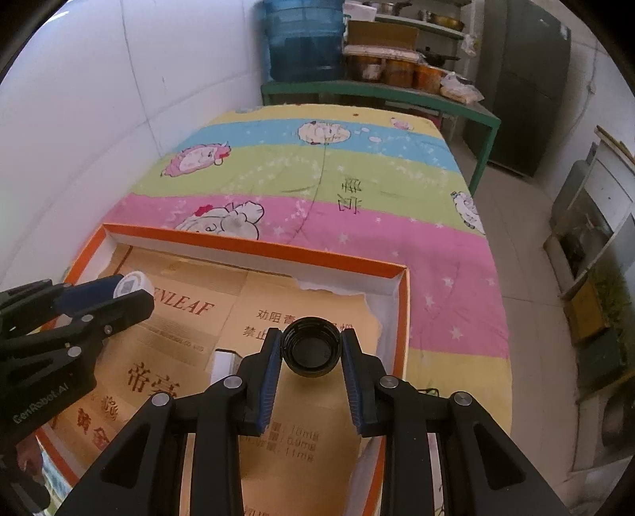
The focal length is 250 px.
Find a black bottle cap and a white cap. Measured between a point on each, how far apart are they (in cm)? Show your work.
Black bottle cap: pixel (312, 353), depth ≈ 11.2 cm
White cap: pixel (132, 285), depth ≈ 12.7 cm
Gap in the image plane ≈ 12.0 cm
Depth gap = 12.7 − 11.2 = 1.5 cm
Straight-line distance = √(gap in the image plane² + depth gap²) = √(12.0² + 1.5²) = 12.1 cm
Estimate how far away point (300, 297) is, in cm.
16.9
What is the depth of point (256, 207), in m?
0.233
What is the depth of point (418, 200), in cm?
23.8
